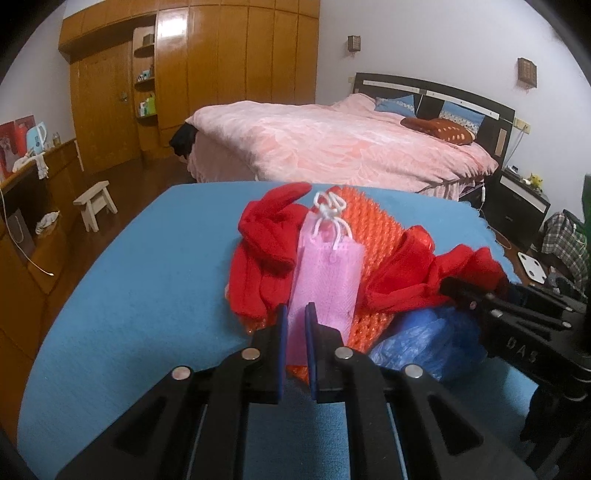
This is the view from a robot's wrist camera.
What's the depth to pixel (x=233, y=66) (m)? It's roughly 2.063 metres from the lens.
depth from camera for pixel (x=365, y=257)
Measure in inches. Its depth is about 6.0 inches.
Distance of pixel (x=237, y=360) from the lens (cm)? Somewhere near 7.2 centimetres.
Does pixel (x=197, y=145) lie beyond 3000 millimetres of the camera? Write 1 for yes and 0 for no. 0
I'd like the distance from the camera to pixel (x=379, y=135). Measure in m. I'd estimate 0.697 metres.
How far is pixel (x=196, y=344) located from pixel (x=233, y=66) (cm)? About 314.4 centimetres.
